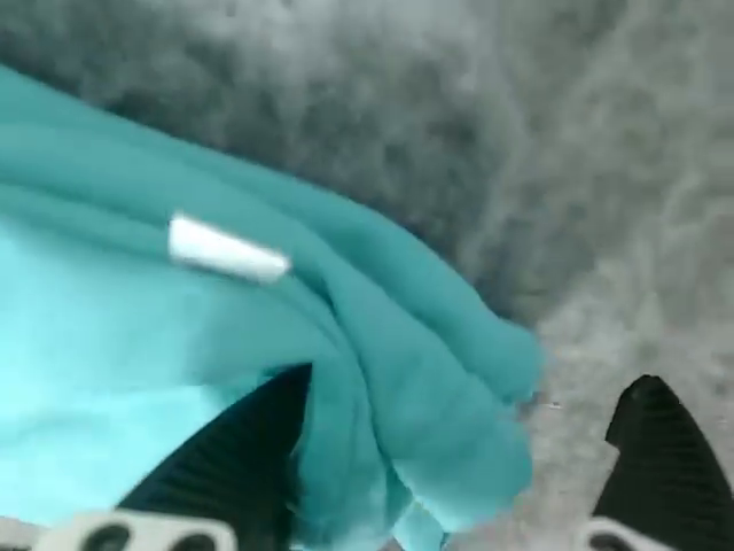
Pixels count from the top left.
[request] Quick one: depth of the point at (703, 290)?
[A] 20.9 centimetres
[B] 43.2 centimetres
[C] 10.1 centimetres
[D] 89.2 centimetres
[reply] [C]
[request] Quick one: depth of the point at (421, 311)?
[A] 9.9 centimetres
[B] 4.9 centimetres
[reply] [A]
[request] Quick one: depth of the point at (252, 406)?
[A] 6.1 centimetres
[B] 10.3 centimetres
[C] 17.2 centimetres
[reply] [B]
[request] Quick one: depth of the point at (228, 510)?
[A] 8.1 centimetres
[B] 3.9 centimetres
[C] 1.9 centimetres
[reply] [A]
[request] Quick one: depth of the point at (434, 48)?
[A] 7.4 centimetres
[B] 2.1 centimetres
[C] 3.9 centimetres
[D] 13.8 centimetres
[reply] [A]
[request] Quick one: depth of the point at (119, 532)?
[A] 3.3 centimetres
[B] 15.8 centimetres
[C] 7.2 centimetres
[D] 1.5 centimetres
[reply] [C]
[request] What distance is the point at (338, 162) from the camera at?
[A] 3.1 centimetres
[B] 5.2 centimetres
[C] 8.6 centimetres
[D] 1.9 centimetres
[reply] [C]
